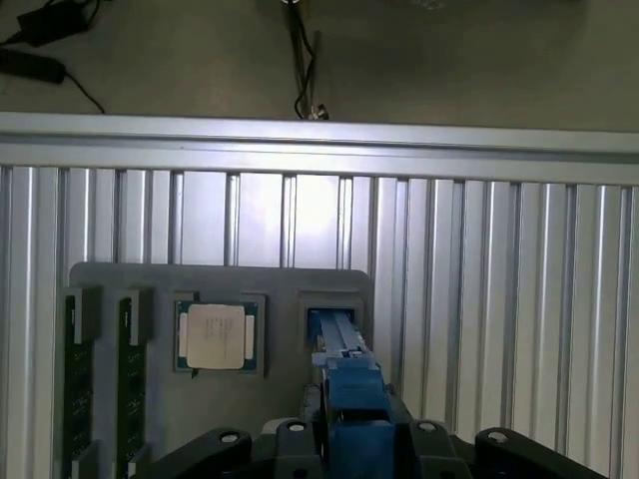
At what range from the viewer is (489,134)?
278mm

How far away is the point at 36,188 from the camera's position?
0.276m

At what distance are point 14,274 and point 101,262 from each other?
6.8cm

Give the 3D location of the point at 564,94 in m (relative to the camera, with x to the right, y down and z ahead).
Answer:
(0.716, -0.437, 1.131)

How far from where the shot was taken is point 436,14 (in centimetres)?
112.7

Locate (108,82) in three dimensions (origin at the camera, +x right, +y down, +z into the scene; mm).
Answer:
(-600, -462, 1110)

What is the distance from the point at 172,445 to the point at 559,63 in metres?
1.356

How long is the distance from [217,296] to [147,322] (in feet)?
0.155

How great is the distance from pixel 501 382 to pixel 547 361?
37mm

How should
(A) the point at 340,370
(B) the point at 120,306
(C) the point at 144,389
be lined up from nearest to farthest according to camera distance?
(A) the point at 340,370 < (B) the point at 120,306 < (C) the point at 144,389

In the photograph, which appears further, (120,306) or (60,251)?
(60,251)

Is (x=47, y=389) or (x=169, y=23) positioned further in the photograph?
(x=169, y=23)

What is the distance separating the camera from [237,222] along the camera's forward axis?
27.8 cm

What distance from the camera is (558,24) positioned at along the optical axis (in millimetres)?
1137

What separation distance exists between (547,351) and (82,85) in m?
1.291

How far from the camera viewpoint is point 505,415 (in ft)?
0.921

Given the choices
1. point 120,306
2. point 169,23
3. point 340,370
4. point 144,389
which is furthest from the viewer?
point 169,23

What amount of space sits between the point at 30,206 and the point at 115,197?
6.1 cm

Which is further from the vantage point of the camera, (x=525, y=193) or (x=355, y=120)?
(x=355, y=120)

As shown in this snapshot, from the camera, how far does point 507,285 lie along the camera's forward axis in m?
0.280

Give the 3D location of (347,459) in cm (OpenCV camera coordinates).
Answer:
(0.8, 6.2, 11.2)

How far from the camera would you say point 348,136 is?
277 mm

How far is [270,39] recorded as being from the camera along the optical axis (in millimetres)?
1121
